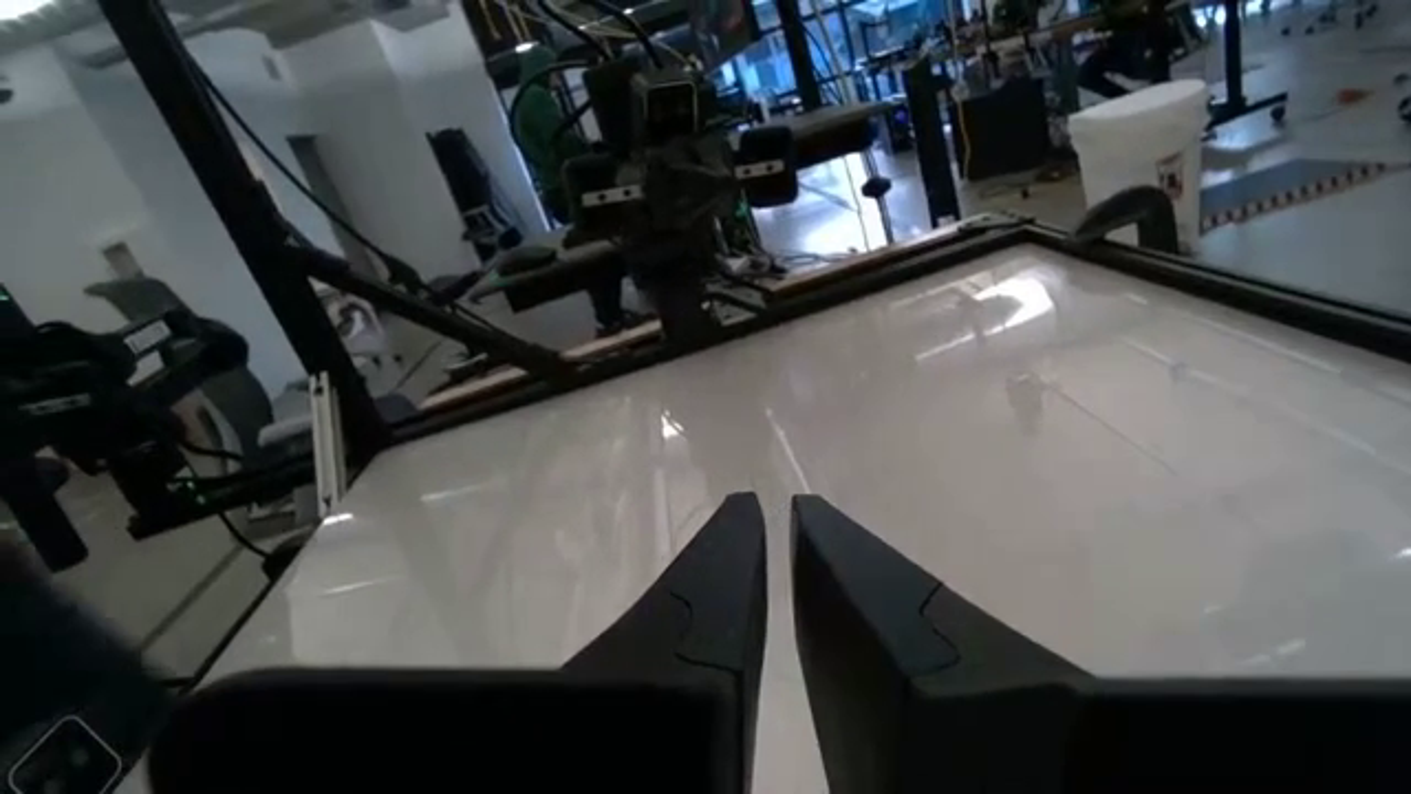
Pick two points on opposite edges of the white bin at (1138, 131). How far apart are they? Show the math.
True size ≈ 43.5 cm
Edges: (1078, 156), (1199, 165)
Size in pixels = √((1199 - 1078)² + (165 - 156)²) = 121 px
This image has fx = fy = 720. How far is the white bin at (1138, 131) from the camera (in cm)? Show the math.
Distance = focal length · true size / size in pixels = 720 · 43.5 / 121 = 258.8 cm
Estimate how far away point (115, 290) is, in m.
1.68
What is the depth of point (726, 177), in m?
0.52
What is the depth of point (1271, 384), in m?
0.39
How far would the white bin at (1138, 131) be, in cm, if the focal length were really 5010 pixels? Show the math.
Distance = focal length · true size / size in pixels = 5010 · 43.5 / 121 = 1801.1 cm
